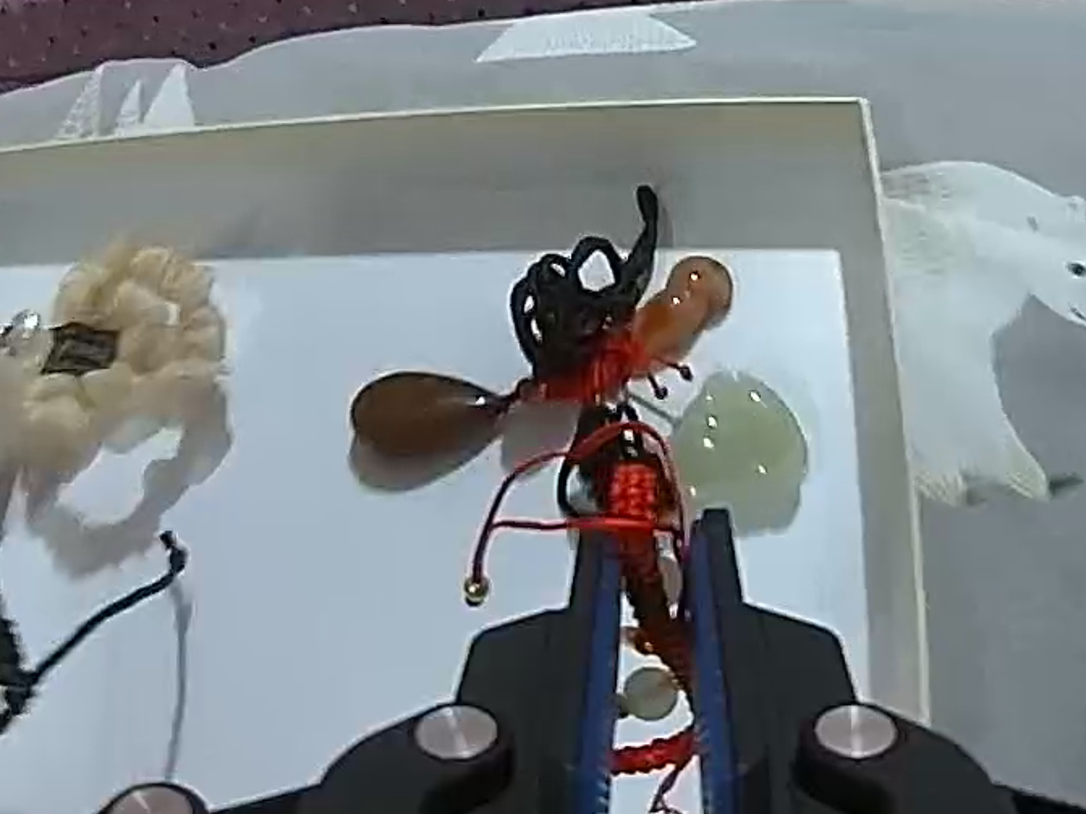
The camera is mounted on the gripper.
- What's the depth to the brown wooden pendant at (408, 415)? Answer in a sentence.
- The brown wooden pendant at (408, 415) has a depth from the camera of 9.6in.
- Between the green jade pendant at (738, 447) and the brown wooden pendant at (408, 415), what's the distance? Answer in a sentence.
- distance from the green jade pendant at (738, 447) to the brown wooden pendant at (408, 415) is roughly 3.2in
